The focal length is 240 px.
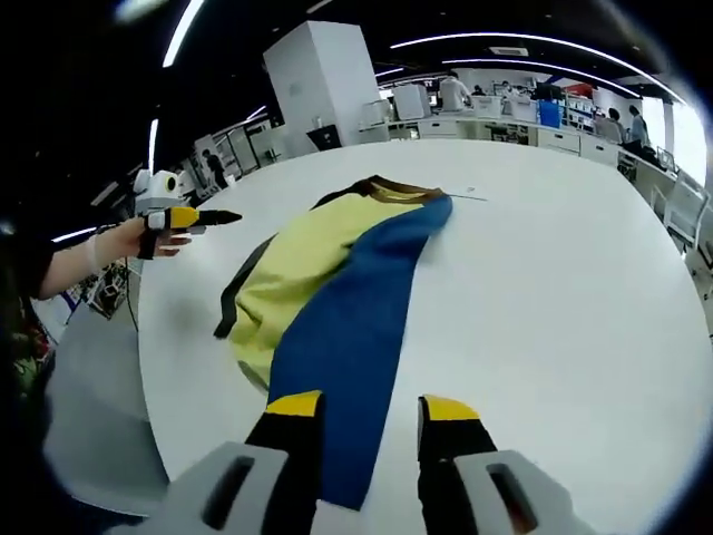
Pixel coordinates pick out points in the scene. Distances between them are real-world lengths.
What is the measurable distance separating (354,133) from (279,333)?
9.449 feet

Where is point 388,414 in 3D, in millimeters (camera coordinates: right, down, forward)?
(14, 87, 140)

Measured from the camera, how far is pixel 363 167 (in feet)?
2.070

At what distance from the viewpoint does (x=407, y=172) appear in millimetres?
511

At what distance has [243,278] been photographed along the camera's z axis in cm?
29.1

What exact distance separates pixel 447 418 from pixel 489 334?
10.6 cm

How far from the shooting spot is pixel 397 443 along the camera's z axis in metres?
0.124

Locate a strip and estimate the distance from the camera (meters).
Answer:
(478,198), 0.337 meters

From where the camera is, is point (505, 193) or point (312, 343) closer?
point (312, 343)

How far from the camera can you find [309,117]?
2345 millimetres

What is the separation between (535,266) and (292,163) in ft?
4.348

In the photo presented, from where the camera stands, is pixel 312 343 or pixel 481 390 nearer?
pixel 481 390

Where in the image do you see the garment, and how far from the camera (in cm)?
(334,280), 21.5 cm

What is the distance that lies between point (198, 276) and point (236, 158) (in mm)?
6013

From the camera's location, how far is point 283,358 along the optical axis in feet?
0.561

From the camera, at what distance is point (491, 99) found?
1340 millimetres

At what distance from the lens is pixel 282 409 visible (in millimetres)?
86

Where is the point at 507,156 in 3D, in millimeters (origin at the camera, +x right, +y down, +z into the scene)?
(403, -369, 515)

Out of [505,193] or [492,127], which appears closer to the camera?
[505,193]
